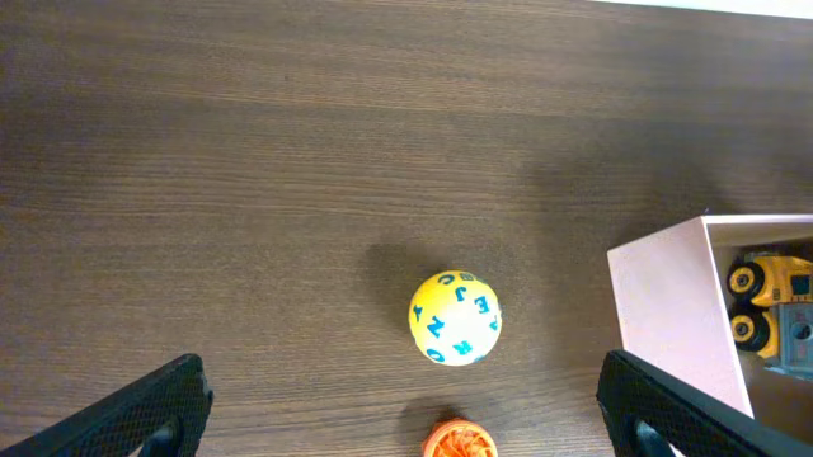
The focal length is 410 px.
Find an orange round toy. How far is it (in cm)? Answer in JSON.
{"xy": [459, 438], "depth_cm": 28.8}
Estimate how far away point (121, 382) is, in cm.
29.1
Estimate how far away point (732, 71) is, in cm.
44.9
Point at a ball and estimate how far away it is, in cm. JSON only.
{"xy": [455, 311], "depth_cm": 27.1}
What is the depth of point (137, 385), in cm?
7.6
